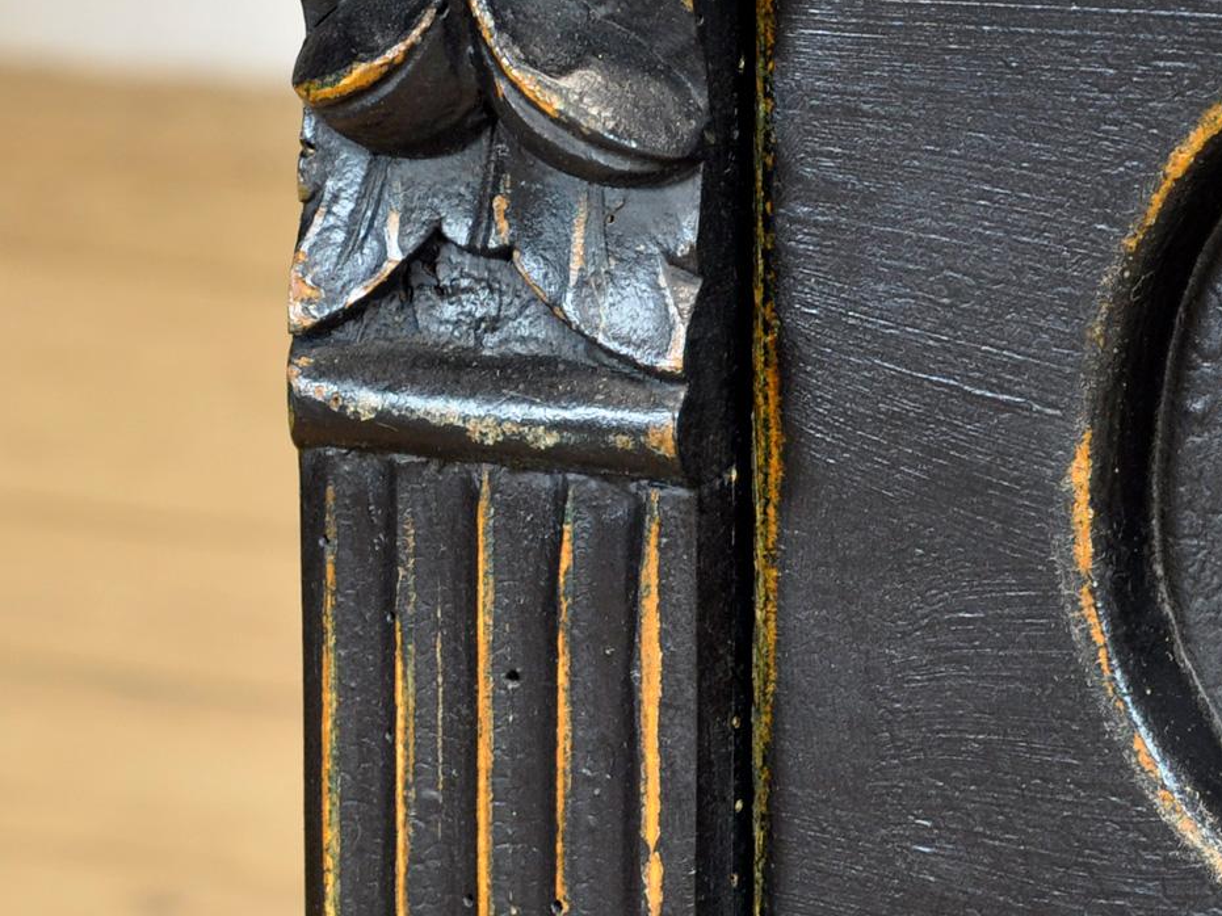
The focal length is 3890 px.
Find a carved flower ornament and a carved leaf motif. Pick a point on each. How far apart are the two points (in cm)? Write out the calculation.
Carved flower ornament: pixel (530, 126), depth ≈ 44.6 cm
Carved leaf motif: pixel (587, 68), depth ≈ 44.5 cm
Offset in the image plane ≈ 0.9 cm
Depth offset = 44.6 − 44.5 = 0.1 cm
Straight-line distance = √(offset in the image plane² + depth offset²) = √(0.9² + 0.1²) = 0.9 cm
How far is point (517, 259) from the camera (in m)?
0.453
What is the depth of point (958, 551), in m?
0.458
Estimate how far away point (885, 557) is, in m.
0.461
